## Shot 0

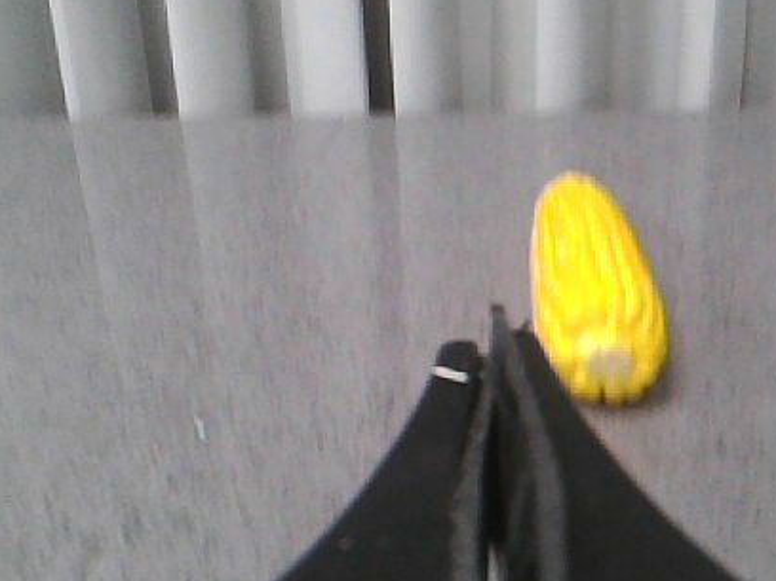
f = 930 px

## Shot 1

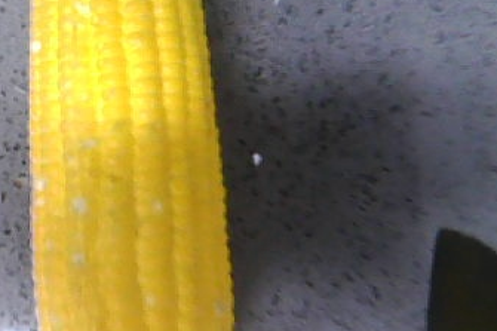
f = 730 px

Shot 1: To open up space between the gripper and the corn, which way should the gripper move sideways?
Right.
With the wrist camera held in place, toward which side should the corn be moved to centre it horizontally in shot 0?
Left.
